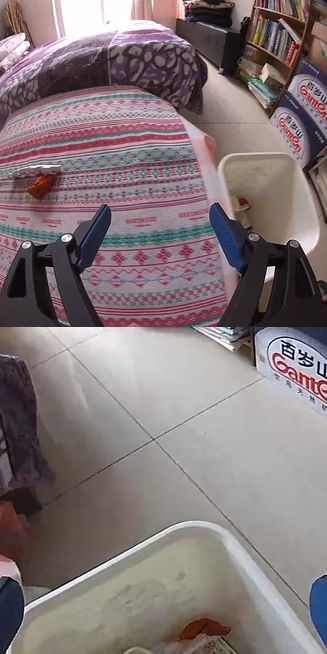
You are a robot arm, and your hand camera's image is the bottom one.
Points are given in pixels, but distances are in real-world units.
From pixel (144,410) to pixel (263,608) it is 63.7 cm.
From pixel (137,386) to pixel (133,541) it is 45.1 cm.
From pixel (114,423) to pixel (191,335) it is 40.8 cm.
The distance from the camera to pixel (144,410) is 83.7 cm.
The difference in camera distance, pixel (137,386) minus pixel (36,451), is 35.1 cm.
